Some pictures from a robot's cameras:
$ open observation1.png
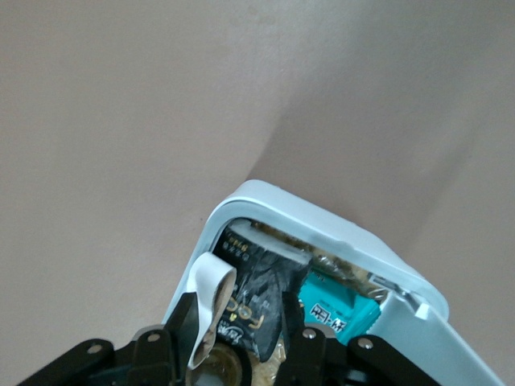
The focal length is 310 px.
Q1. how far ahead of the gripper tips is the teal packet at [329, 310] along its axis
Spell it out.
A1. One centimetre

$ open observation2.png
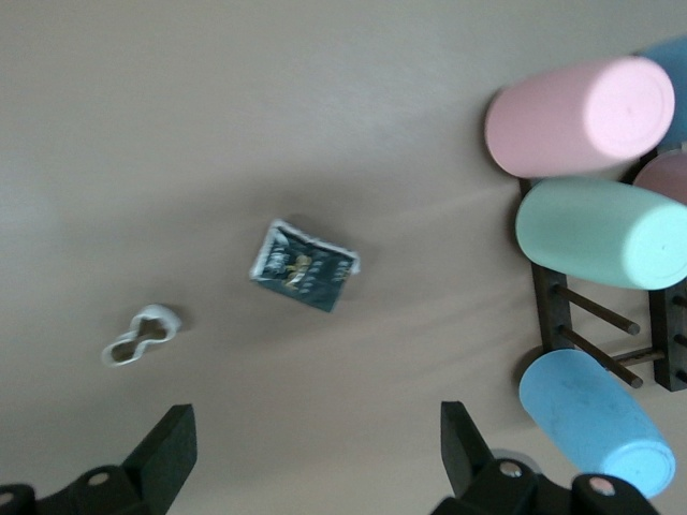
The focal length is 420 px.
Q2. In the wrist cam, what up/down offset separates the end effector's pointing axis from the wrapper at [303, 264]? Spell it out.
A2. Up: three centimetres

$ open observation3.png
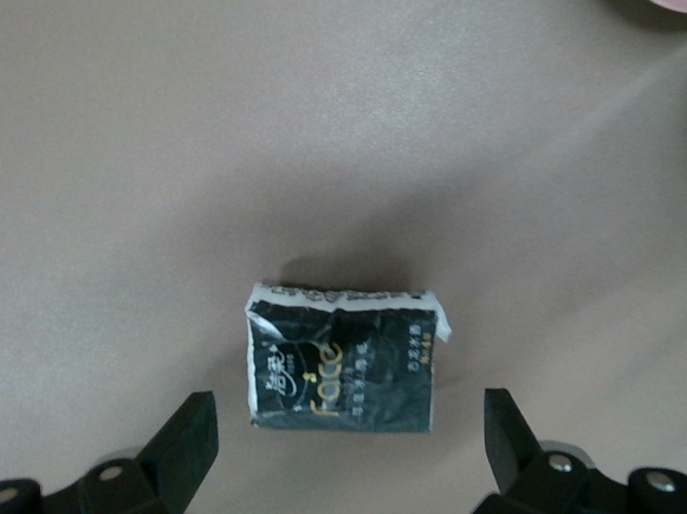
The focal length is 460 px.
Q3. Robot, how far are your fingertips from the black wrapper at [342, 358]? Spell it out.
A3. Two centimetres

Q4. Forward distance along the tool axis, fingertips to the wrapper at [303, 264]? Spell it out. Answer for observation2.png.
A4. Nineteen centimetres

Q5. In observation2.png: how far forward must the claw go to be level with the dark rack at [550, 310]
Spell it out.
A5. Twenty centimetres

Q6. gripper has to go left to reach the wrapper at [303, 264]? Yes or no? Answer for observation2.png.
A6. Yes

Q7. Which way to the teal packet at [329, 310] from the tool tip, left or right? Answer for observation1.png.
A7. Right

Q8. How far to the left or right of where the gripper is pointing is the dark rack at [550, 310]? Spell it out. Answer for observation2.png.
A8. Right: nineteen centimetres

